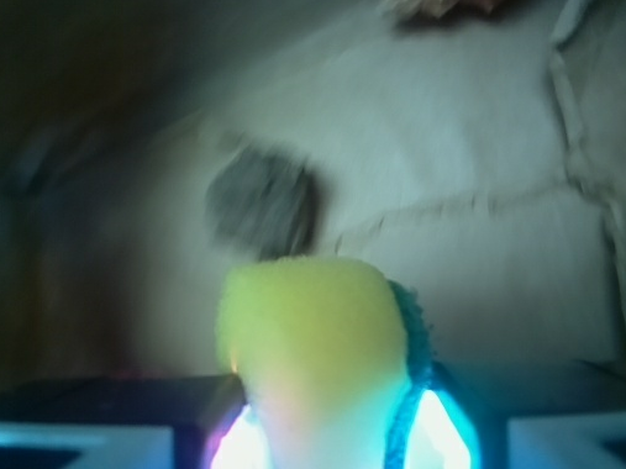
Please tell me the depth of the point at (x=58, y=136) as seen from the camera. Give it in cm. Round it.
About 15 centimetres

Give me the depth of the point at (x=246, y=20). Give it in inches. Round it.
About 5 inches

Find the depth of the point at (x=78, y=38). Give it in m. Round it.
About 0.12 metres

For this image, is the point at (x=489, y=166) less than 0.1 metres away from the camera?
No

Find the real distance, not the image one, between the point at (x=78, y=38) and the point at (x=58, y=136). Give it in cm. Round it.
About 4 centimetres

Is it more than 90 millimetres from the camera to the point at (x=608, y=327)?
Yes

